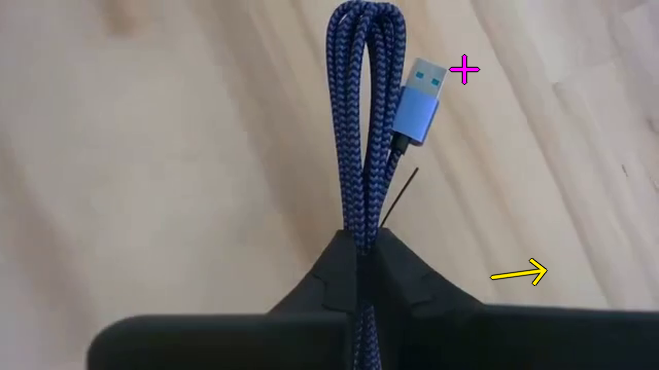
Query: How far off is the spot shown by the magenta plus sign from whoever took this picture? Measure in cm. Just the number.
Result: 17.3
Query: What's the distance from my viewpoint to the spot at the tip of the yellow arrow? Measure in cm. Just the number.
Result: 17.6
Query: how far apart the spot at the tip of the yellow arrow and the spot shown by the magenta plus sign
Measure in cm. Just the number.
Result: 11.4
